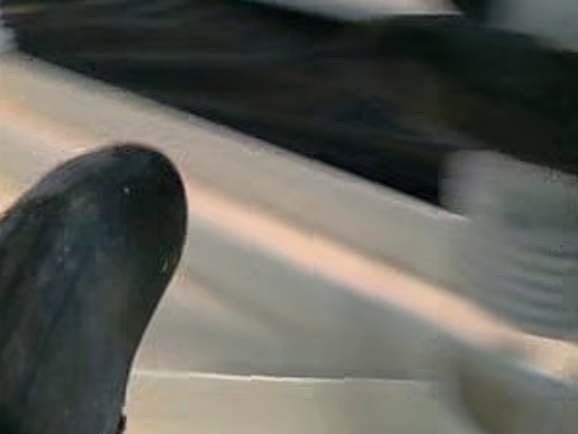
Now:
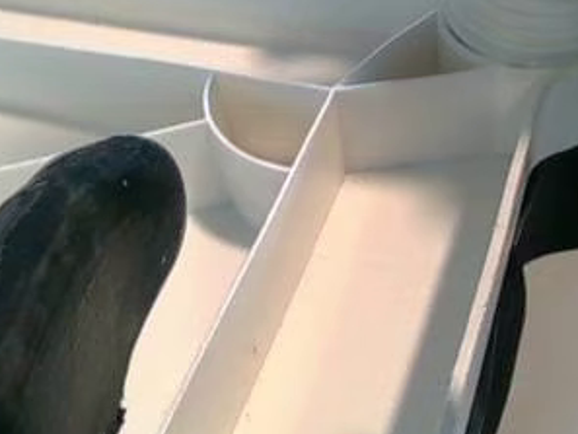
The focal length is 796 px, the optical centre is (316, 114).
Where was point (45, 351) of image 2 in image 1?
on the gripper
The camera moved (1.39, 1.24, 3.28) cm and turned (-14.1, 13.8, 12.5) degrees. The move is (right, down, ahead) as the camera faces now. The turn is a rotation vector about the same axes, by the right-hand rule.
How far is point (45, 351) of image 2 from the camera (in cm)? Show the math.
In image 1: it moves with the camera, so can't triangulate
Depth by eye ~ 6.4 cm
